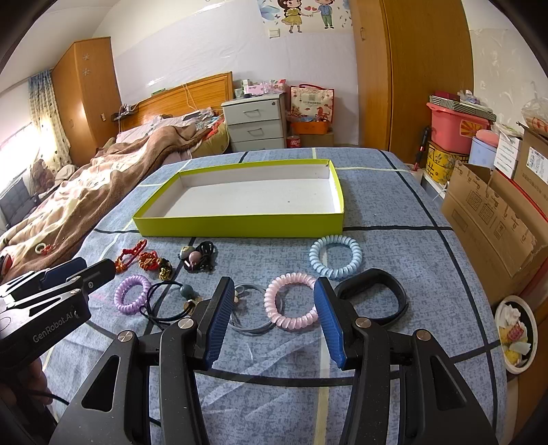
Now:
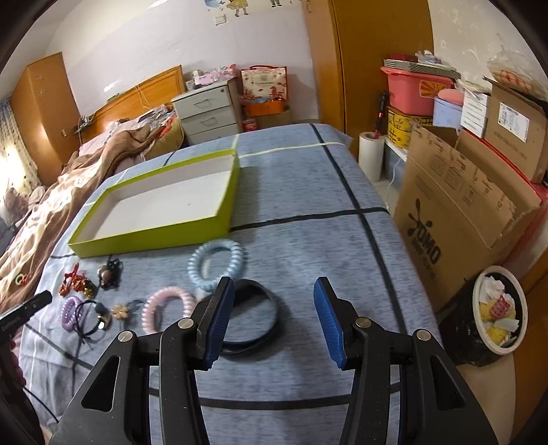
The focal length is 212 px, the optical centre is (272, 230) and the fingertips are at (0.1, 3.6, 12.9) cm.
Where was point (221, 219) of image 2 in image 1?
[341, 217]
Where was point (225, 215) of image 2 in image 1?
[342, 215]
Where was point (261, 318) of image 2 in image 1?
[385, 302]
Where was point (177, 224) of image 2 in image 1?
[290, 214]
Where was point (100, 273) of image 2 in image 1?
[184, 254]
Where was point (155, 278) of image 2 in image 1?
[266, 264]
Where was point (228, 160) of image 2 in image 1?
[321, 168]
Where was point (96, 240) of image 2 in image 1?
[175, 219]
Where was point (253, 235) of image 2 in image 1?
[364, 236]
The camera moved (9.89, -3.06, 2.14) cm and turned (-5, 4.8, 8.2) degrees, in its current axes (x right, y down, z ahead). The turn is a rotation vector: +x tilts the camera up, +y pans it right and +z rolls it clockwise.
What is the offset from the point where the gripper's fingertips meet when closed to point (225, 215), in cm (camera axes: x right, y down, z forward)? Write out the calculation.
In image 1: (342, 215)
Lens distortion: small
Corrected for the turn = (342, 215) rotated by (5, -4.8, -8.2) degrees = (319, 188)
Shift in x = 319 - 225 = 94 px
Pixels from centre = 319 - 272 = 47 px
Depth = (focal length × move right - pixels from centre × move ahead) / shift = (212 × 9.89 - 47 × 2.14) / 94 = (2096.68 - 100.58) / 94 = 1996.1 / 94 = 21.2 cm
Right of the camera = (x - centre x) × depth / focal length = (225 - 272) × 21.2 / 212 = -4.7 cm
Down from the camera = (y - centre y) × depth / focal length = (215 - 230) × 21.2 / 212 = -1.5 cm
Offset = (right, down, depth) - fingertips = (-4.7, -1.5, 21.2) - (0.1, 3.6, 12.9) = (-4.8, -5.1, 8.3) cm
Would closing now pinch that exact spot? no
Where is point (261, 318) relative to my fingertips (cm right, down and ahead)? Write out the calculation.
In image 1: (385, 302)
Lens distortion: too large to triangulate
Estimated depth ≈ 14.5 cm
Right of the camera ≈ -0.8 cm
Down from the camera ≈ 6.4 cm
Offset = (right, down, depth) - fingertips = (-0.8, 6.4, 14.5) - (0.1, 3.6, 12.9) = (-0.9, 2.8, 1.6) cm
Would closing now pinch that exact spot? no
